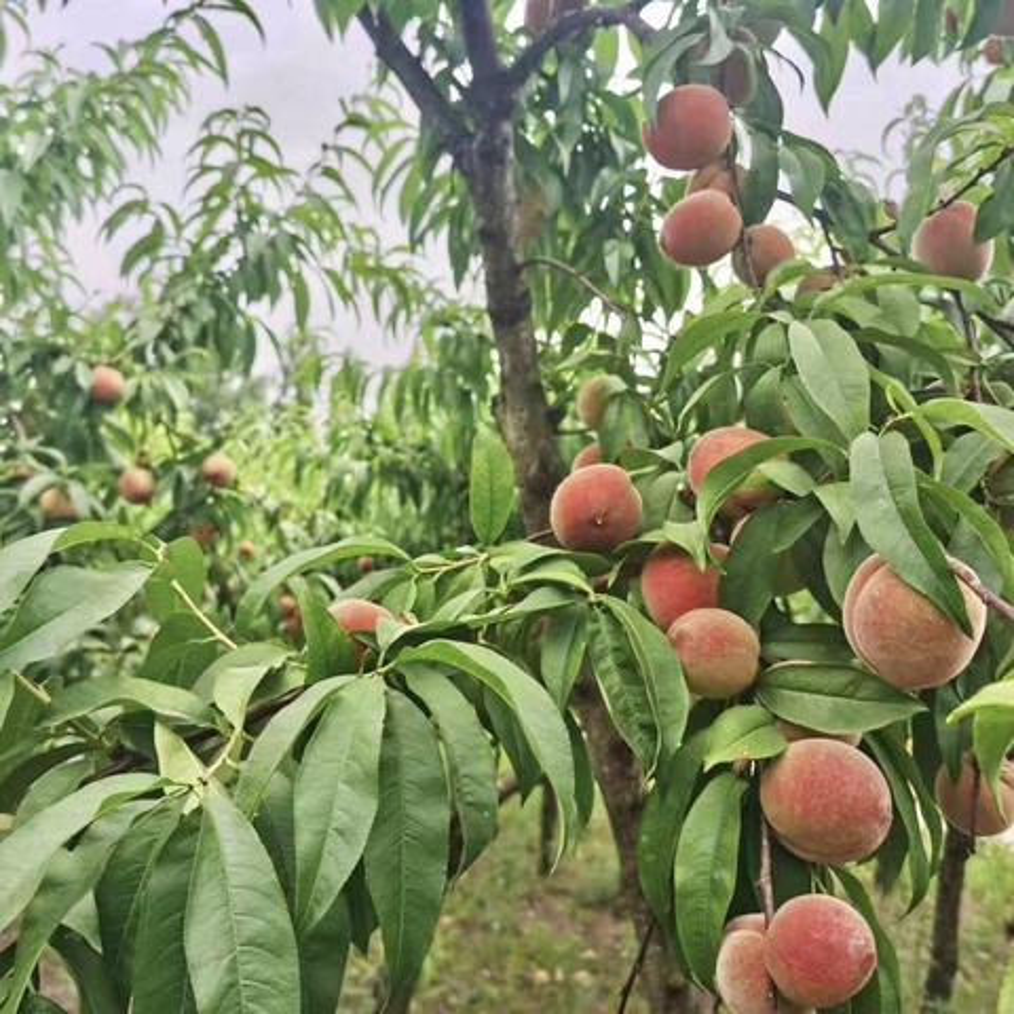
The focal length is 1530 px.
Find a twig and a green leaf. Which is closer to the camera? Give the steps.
Twig: at (584, 282), depth ~ 123.0 cm
Green leaf: at (408, 841), depth ~ 75.5 cm
Compare the depths: 75.5 < 123.0
Closer to the camera: green leaf
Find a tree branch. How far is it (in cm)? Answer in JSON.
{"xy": [417, 83], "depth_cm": 132.8}
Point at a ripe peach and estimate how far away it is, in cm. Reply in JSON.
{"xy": [907, 630], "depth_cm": 79.4}
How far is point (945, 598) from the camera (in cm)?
77.5
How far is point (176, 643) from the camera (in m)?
0.913
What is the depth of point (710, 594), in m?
0.905
